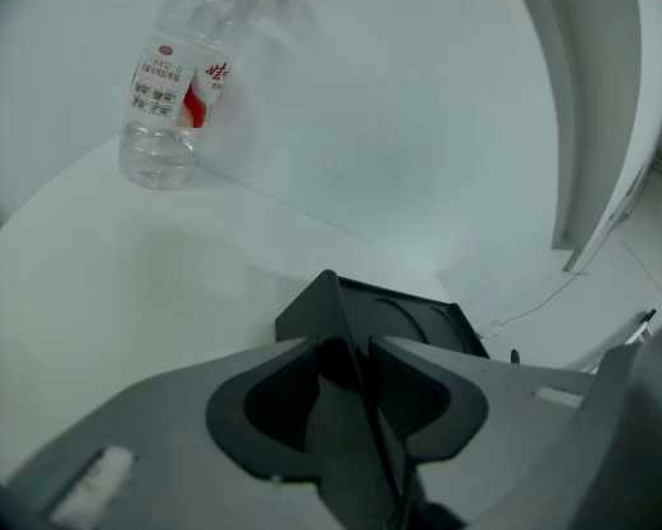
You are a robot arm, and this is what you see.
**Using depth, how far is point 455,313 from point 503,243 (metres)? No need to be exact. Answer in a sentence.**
I get 0.58m.

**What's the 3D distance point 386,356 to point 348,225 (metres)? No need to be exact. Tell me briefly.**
~0.29m

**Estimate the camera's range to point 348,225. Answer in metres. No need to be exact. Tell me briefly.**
Maybe 0.35m.

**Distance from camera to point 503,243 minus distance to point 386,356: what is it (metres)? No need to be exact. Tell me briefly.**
0.47m more distance.

